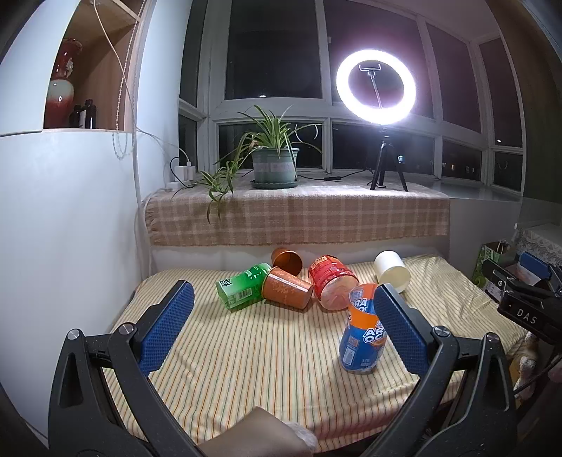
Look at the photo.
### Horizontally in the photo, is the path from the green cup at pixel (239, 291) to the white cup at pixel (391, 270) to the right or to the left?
right

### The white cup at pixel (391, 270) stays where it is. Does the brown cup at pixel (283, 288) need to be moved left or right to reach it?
right

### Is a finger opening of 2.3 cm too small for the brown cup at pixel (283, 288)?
yes

